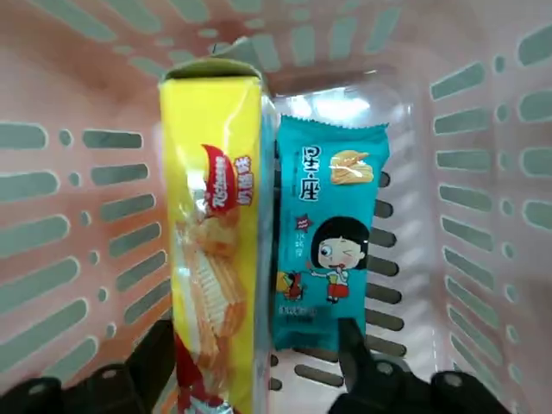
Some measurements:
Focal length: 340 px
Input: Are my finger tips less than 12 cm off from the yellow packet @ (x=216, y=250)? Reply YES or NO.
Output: YES
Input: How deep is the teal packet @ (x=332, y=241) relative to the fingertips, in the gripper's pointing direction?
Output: Something like 1.5 cm.
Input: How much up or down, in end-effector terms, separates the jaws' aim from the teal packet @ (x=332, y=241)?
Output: Go 3.7 cm up.
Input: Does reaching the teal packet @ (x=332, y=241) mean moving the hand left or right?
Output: Right, judging by the image.
